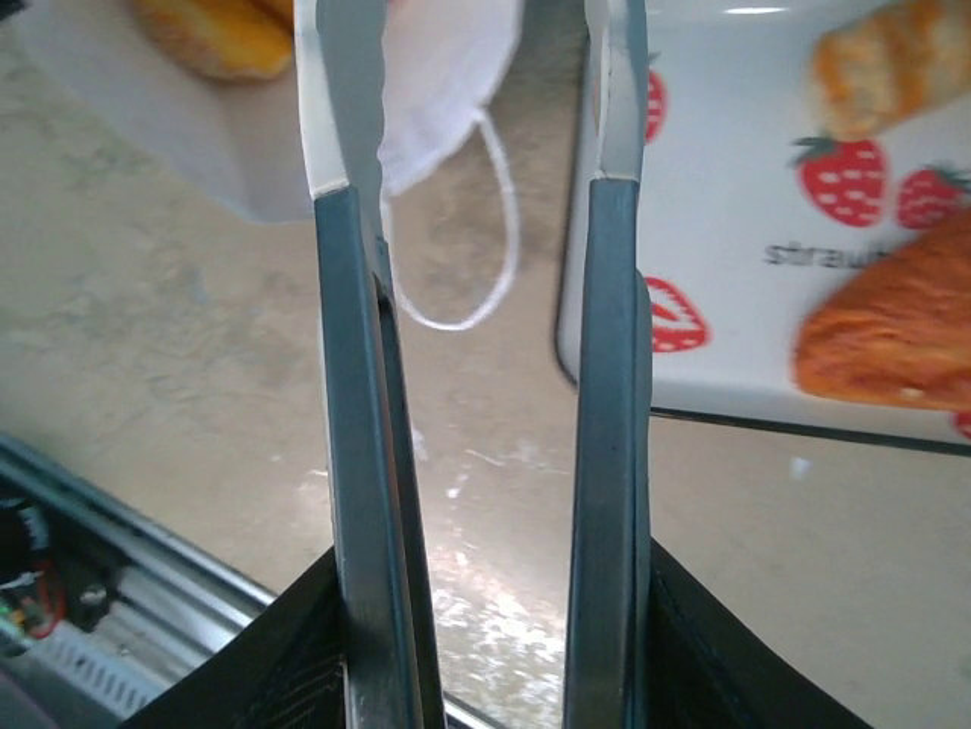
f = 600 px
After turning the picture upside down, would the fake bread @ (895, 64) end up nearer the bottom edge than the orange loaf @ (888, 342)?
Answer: Yes.
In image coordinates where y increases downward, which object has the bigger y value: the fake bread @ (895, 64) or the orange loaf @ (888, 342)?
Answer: The orange loaf.
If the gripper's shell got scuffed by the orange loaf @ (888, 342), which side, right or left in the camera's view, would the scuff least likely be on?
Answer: Left.
